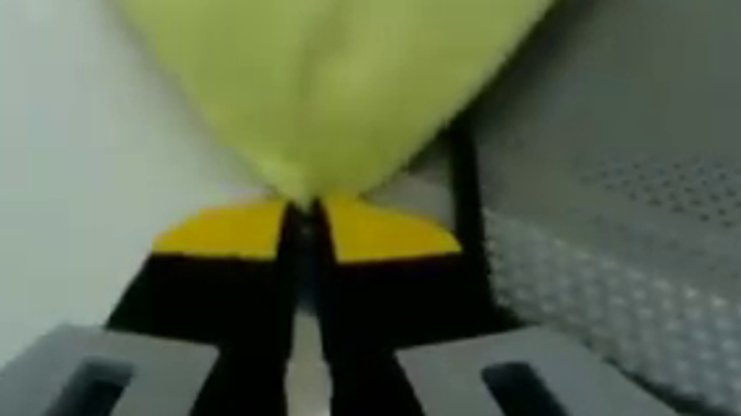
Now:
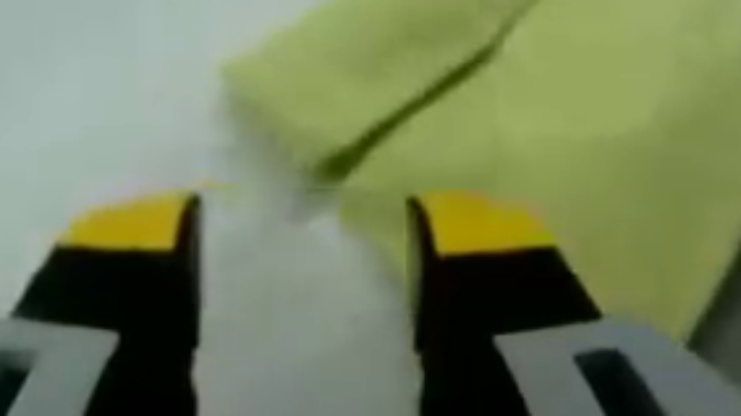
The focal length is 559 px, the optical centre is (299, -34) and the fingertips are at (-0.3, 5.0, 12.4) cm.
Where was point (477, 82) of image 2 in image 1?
out of view
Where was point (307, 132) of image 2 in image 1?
out of view
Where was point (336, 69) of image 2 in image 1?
out of view
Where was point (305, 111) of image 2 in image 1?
out of view
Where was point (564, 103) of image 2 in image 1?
out of view
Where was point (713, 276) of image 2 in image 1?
[525, 11]
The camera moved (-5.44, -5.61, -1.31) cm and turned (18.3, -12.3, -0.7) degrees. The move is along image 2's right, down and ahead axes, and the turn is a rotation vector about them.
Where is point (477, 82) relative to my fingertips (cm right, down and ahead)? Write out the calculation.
Match in image 1: out of view, so can't triangulate
Estimated depth ≈ 16.9 cm
Right of the camera ≈ 5.7 cm
Down from the camera ≈ 3.7 cm
From the fingertips = (right, down, depth) − fingertips = (5.7, 3.7, 16.9) − (-0.3, 5.0, 12.4) = (6.0, -1.3, 4.5) cm
Between the fingers? no
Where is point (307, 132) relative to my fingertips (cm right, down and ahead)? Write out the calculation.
Match in image 1: out of view, so can't triangulate
Estimated depth ≈ 15.2 cm
Right of the camera = (x − centre x) × depth / focal length = (307 − 299) × 15.2 / 559 = 0.2 cm
Down from the camera = (y − centre y) × depth / focal length = (132 − (-34)) × 15.2 / 559 = 4.5 cm
From the fingertips = (right, down, depth) − fingertips = (0.2, 4.5, 15.2) − (-0.3, 5.0, 12.4) = (0.5, -0.5, 2.8) cm
Between the fingers? no
